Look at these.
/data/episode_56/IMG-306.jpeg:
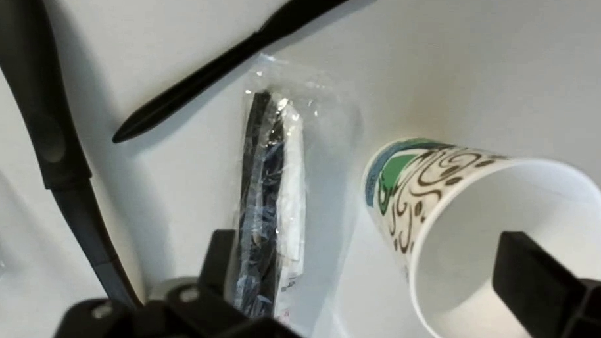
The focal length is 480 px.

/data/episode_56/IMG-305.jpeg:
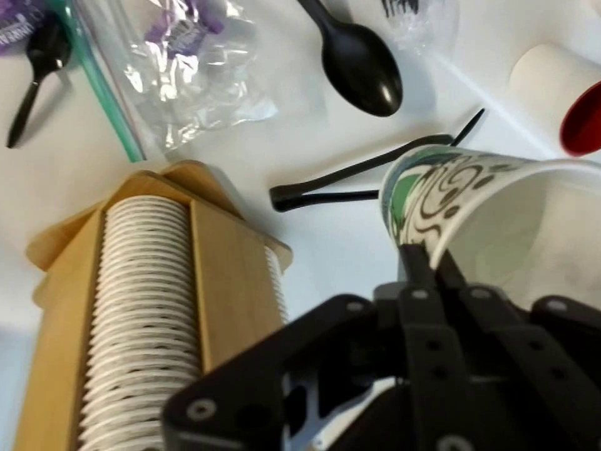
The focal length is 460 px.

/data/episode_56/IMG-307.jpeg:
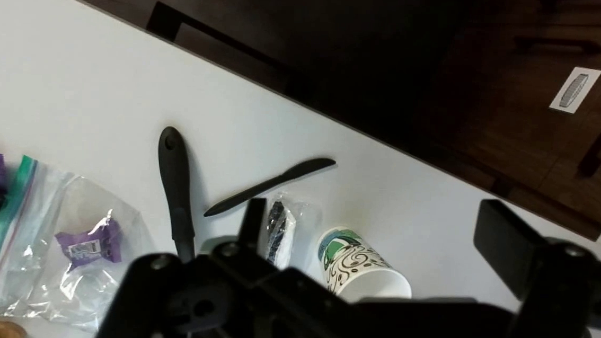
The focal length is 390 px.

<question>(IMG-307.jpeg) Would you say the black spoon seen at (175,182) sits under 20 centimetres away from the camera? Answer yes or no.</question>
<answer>no</answer>
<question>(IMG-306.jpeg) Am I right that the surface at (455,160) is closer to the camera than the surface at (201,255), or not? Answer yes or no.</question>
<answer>yes</answer>
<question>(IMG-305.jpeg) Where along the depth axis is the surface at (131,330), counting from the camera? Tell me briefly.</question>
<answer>About 35.5 centimetres from the camera.</answer>
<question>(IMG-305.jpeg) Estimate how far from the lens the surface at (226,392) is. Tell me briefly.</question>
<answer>Depth: 9.0 centimetres.</answer>
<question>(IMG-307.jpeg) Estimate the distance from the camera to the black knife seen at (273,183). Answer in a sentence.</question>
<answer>Its depth is about 44.9 centimetres.</answer>
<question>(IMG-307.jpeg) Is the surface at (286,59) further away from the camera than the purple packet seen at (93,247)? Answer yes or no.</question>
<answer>yes</answer>
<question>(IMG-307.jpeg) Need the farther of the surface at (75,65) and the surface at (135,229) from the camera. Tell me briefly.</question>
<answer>The surface at (135,229).</answer>
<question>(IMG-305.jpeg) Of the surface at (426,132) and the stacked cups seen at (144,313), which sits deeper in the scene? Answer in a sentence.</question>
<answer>The more distant is the surface at (426,132).</answer>
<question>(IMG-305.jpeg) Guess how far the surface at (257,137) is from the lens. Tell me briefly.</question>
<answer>50.1 centimetres, roughly.</answer>
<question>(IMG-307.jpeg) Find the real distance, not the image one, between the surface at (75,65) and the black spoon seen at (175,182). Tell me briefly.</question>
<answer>Looks like 14.2 centimetres.</answer>
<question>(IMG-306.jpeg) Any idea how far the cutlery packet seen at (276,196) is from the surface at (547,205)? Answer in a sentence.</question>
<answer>They're about 13.2 centimetres apart.</answer>
